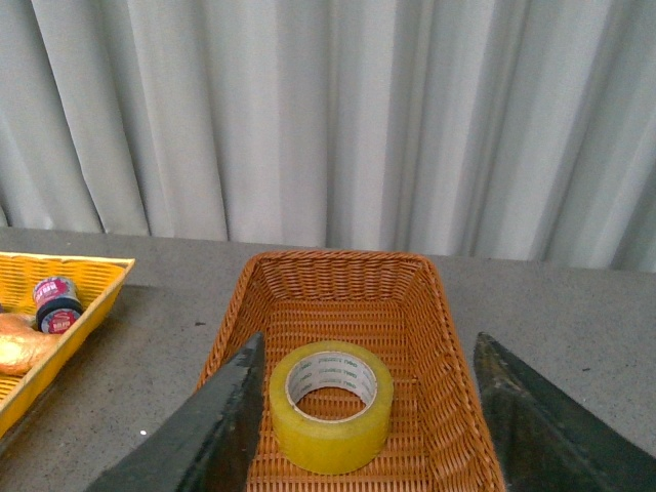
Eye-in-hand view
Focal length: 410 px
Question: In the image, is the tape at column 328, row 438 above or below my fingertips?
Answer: below

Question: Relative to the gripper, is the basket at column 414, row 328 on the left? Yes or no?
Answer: no

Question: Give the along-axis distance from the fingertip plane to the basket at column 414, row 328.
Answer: around 30.3 cm

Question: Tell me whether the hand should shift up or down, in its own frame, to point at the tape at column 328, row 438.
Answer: down

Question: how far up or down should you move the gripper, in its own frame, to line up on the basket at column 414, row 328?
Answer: down: 25.7 cm

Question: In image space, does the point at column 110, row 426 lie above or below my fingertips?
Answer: below

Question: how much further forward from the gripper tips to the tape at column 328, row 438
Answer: around 13.2 cm

